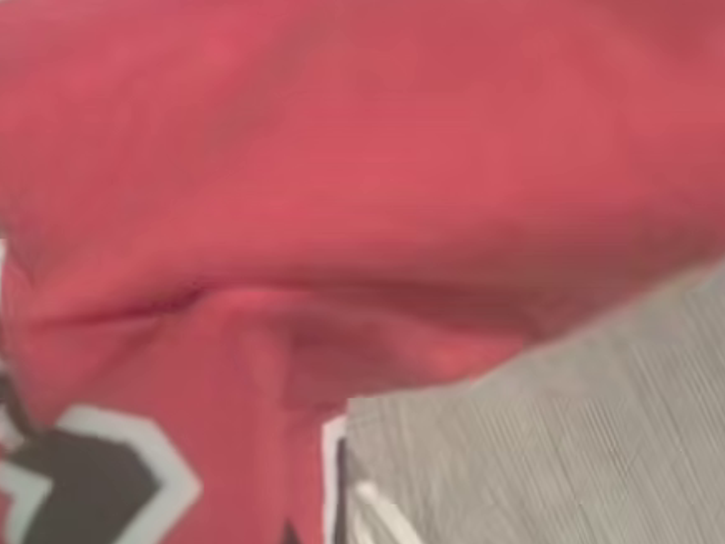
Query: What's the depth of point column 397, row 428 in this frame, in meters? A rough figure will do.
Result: Approximately 0.55 meters
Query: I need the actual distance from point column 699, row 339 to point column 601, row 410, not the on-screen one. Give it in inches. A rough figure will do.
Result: Approximately 5 inches
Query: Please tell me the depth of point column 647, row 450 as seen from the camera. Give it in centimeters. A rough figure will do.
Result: Approximately 61 centimeters
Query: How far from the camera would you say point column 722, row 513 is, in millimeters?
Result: Approximately 597 millimeters
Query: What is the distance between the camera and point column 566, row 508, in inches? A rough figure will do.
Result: Approximately 22 inches
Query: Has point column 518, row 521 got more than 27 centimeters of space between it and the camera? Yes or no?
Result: Yes
